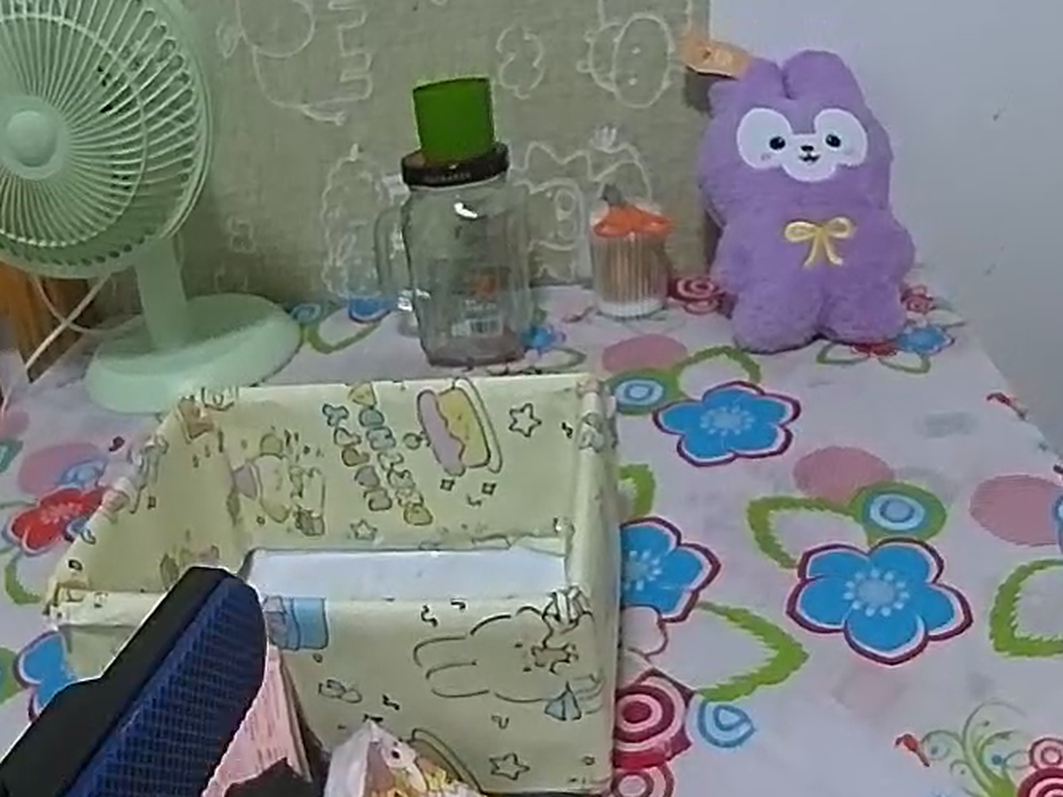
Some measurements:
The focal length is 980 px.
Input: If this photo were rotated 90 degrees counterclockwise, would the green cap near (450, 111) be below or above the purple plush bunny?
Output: below
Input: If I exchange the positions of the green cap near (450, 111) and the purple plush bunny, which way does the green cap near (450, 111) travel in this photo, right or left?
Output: right
